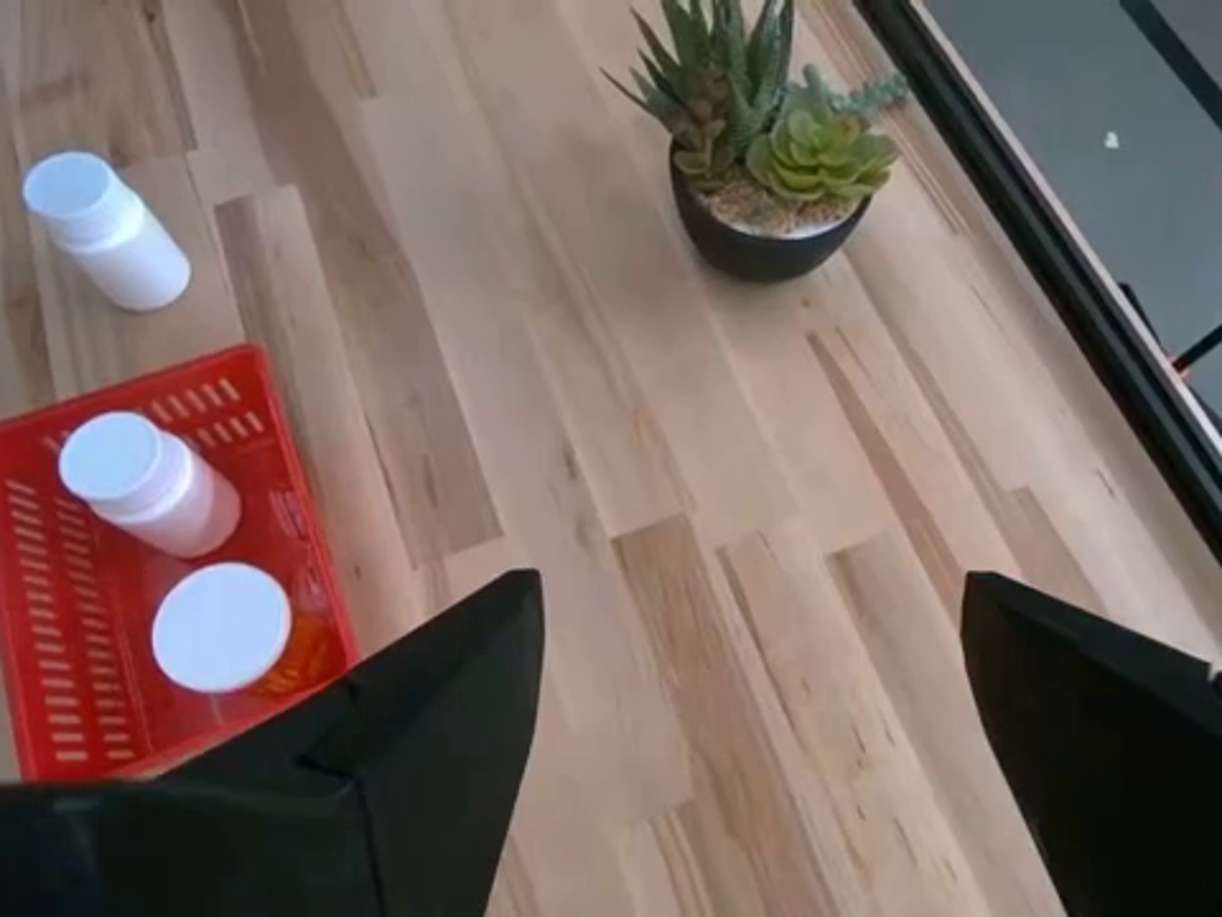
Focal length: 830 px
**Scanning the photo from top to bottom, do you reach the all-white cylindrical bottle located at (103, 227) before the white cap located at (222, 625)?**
Yes.

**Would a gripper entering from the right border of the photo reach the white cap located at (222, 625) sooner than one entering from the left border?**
No.

